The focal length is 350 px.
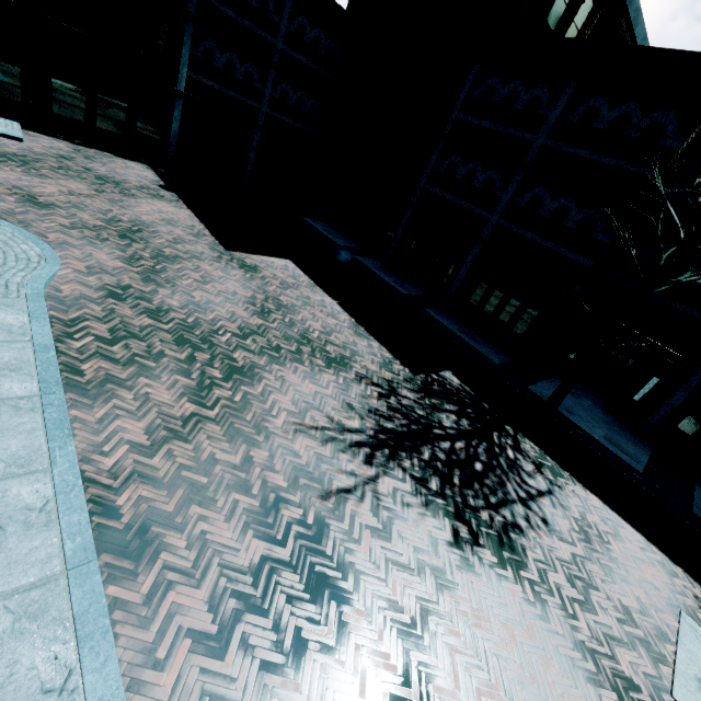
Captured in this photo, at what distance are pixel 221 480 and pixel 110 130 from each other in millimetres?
18622

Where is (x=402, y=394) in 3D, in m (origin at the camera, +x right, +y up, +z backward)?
(1.27, -1.08, -8.55)

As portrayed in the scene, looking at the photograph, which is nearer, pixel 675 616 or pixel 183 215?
pixel 675 616

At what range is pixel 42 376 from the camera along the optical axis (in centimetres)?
488

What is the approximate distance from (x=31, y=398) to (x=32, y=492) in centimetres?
147

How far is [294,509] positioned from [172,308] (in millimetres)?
5315

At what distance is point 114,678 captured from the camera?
2.84m

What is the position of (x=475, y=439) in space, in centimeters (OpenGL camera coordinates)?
(293, -208, -818)

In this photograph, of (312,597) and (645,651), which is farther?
(645,651)

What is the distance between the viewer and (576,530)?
6902 millimetres

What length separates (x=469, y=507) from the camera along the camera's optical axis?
626 cm

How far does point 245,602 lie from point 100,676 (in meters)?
1.30

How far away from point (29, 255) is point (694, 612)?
14494mm

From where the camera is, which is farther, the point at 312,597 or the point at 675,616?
the point at 675,616

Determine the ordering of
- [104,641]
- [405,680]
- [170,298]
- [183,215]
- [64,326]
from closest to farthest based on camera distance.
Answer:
[104,641], [405,680], [64,326], [170,298], [183,215]

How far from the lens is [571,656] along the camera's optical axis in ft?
15.4

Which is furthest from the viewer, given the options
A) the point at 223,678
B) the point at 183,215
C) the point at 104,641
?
the point at 183,215

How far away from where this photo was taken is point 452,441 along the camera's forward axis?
25.4 ft

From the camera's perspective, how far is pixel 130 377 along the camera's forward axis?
5.69 m

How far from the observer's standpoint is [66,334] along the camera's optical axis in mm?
5906

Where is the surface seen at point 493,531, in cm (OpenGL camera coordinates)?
(245, -311, -601)

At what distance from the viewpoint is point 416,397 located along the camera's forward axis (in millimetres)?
8734

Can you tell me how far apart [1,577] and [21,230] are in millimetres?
7970
